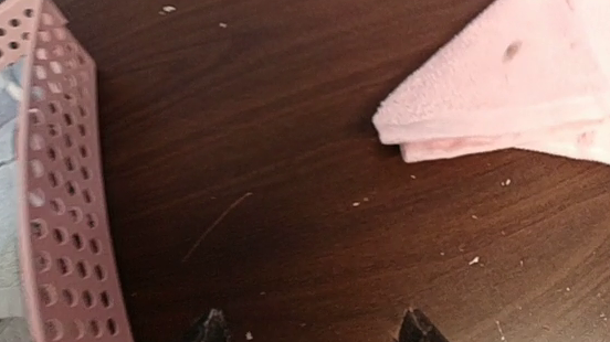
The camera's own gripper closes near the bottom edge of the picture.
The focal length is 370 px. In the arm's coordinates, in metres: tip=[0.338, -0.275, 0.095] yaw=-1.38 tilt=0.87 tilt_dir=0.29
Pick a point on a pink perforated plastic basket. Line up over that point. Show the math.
Pink perforated plastic basket: at (80, 328)
Spot straight below the gripper: (329, 317)
Offset right in the picture ≈ -0.108 m
Offset up in the picture ≈ -0.014 m
Picture right, in the arm's axes = (cos(yaw), sin(yaw)) = (cos(-1.38), sin(-1.38)) = (0.190, -0.982)
Picture up, in the arm's axes = (-sin(yaw), cos(yaw)) = (0.982, 0.190)
Move = offset right × picture right + offset up × picture up = -0.108 × (0.190, -0.982) + (-0.014) × (0.982, 0.190) = (-0.034, 0.103) m
Goal = tip + move = (0.338, -0.275) + (-0.034, 0.103) = (0.304, -0.172) m
Length of the move = √((-0.034)² + 0.103²) = 0.108 m
Lined up already (within 0.02 m)? 0.108 ≥ 0.02, so no
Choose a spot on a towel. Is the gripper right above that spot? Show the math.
Towel: at (544, 72)
Spot straight below the gripper: (329, 317)
Offset right in the picture ≈ 0.138 m
Offset up in the picture ≈ 0.131 m
Picture right, in the arm's axes = (cos(yaw), sin(yaw)) = (cos(-1.38), sin(-1.38)) = (0.190, -0.982)
Picture up, in the arm's axes = (-sin(yaw), cos(yaw)) = (0.982, 0.190)
Move = offset right × picture right + offset up × picture up = 0.138 × (0.190, -0.982) + 0.131 × (0.982, 0.190) = (0.155, -0.111) m
Goal = tip + move = (0.338, -0.275) + (0.155, -0.111) = (0.493, -0.386) m
Length of the move = √(0.155² + (-0.111)²) = 0.191 m
Lined up (within 0.02 m)? 0.191 ≥ 0.02, so no
